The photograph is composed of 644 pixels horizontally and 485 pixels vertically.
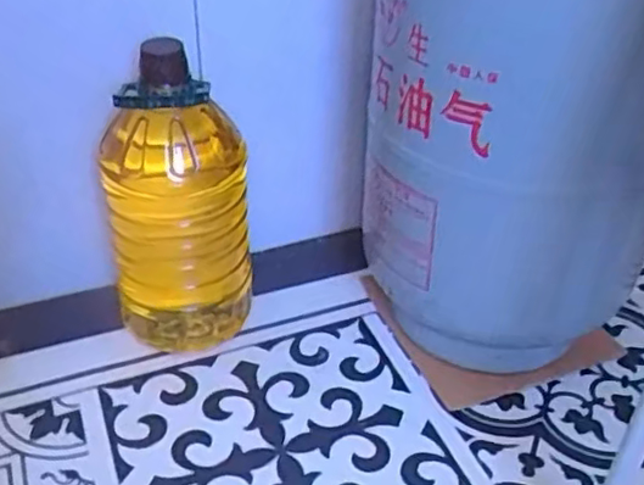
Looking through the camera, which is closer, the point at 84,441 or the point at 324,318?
the point at 84,441

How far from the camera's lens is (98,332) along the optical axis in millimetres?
870

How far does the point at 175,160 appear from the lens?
2.651ft

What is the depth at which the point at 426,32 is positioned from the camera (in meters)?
0.59

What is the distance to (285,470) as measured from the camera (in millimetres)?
731

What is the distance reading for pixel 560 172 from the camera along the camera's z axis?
0.62m

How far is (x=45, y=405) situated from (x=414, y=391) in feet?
1.30

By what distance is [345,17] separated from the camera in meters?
0.82

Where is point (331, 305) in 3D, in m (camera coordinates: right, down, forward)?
(0.012, 0.076, 0.904)

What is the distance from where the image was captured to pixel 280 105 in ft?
3.19

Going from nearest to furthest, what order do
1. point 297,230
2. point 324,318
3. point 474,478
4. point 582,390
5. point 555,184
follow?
point 555,184
point 474,478
point 582,390
point 324,318
point 297,230

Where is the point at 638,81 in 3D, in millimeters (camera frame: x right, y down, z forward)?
(253, -129, 591)

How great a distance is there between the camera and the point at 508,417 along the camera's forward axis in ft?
2.54

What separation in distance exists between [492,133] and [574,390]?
0.34 meters

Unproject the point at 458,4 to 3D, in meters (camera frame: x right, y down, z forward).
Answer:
(0.104, -0.181, 0.561)

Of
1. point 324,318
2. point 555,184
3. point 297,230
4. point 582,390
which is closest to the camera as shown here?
point 555,184

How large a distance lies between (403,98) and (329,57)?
0.884 feet

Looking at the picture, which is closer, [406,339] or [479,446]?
[479,446]

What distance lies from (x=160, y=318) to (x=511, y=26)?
1.689 ft

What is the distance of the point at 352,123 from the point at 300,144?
0.09 meters

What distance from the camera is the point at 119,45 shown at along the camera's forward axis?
77.8 centimetres

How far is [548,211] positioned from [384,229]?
0.18m

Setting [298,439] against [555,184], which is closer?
[555,184]
